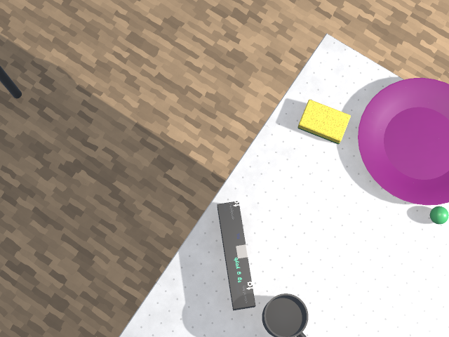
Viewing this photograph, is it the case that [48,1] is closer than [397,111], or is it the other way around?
[397,111]

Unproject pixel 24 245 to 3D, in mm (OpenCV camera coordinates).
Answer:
(-586, 225, 2003)

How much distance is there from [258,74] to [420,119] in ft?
2.693

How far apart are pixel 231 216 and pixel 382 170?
0.316 m

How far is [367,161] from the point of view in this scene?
4.446ft

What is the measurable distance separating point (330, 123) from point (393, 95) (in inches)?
5.80

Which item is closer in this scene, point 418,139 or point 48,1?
point 418,139

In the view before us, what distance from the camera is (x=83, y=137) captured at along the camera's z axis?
208.6 cm

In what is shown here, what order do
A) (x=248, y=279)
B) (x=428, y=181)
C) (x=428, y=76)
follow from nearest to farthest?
1. (x=248, y=279)
2. (x=428, y=181)
3. (x=428, y=76)

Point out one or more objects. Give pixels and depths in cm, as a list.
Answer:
- sponge (324,121): 137.1 cm
- ball (439,215): 131.6 cm

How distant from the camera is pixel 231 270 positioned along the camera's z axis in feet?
4.190

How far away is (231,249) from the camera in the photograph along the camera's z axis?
128.7 centimetres

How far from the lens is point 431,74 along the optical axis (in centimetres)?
213.7

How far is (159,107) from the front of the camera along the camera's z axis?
211.0 centimetres

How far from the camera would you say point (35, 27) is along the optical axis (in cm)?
217.8

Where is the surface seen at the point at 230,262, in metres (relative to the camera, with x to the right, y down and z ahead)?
(0.011, 0.175, 1.281)

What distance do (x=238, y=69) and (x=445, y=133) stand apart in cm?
88.7

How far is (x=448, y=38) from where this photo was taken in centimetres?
216.7
